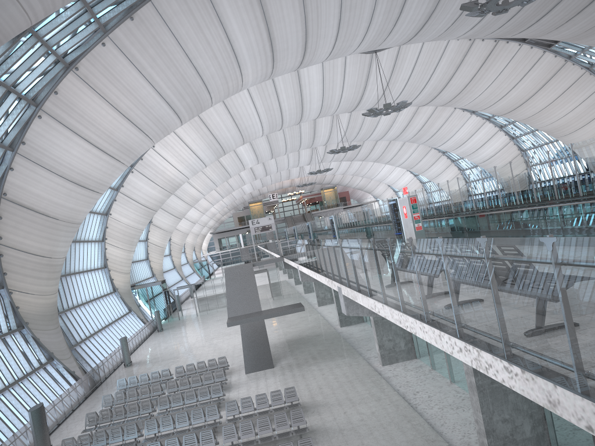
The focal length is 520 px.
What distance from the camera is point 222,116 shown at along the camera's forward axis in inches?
1665

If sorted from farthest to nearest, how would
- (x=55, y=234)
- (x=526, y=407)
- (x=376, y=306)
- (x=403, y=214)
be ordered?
(x=55, y=234) → (x=403, y=214) → (x=526, y=407) → (x=376, y=306)

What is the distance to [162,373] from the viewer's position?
2551cm

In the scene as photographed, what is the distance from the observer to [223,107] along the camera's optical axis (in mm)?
41555

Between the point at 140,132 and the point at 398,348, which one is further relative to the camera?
the point at 140,132

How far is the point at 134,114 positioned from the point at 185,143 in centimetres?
1655

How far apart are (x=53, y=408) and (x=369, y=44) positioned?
26.4 m

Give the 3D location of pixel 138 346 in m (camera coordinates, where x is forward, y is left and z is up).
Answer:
(39.53, 12.19, -9.47)

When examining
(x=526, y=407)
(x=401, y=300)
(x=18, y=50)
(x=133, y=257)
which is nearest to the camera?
(x=401, y=300)

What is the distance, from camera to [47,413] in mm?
22070

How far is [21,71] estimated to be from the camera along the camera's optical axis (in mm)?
19770

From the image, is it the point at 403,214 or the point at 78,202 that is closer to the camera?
the point at 403,214

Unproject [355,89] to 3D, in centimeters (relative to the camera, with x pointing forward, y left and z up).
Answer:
(4539, -509, 1175)

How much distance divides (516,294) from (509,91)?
48902 mm

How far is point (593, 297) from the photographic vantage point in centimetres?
305

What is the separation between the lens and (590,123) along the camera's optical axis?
160 feet

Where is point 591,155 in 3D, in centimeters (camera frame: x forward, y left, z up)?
(1194, -681, 156)

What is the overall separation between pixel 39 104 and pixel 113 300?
24.3 meters

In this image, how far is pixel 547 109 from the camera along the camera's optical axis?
4900 cm

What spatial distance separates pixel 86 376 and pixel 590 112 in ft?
155

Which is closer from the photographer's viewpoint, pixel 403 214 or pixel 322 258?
pixel 322 258

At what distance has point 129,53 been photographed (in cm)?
2322

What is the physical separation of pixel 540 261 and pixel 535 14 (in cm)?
3289
